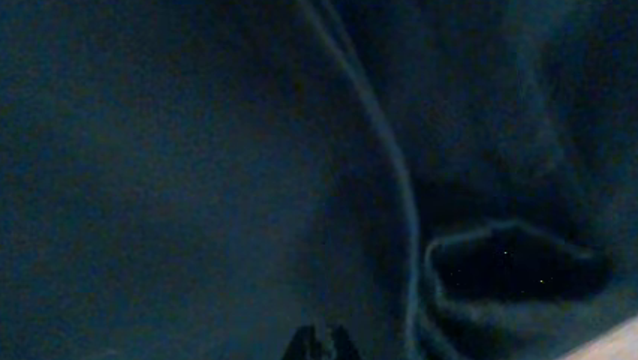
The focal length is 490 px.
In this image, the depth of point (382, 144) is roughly 13.6 centimeters.
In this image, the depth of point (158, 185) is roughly 12.9 centimeters.
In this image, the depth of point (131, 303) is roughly 13.6 centimeters.
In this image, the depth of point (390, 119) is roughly 13.5 centimeters.
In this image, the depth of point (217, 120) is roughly 12.7 centimeters.
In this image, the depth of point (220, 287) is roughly 14.0 centimeters.
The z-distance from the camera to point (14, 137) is 11.9 centimeters.
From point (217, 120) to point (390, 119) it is 4.7 centimeters.
